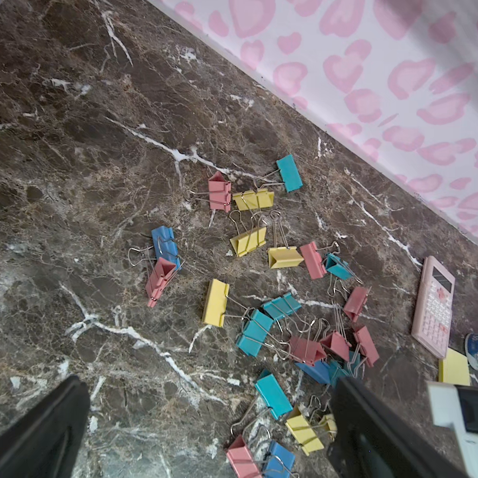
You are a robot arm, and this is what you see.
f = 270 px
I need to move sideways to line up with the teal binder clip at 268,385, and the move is three inches right.
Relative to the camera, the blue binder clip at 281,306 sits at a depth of fifteen inches.
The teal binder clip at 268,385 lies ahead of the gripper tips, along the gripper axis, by six inches.
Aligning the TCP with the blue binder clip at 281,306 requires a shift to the right.
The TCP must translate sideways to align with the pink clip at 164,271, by two inches left.
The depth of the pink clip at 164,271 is eleven inches.
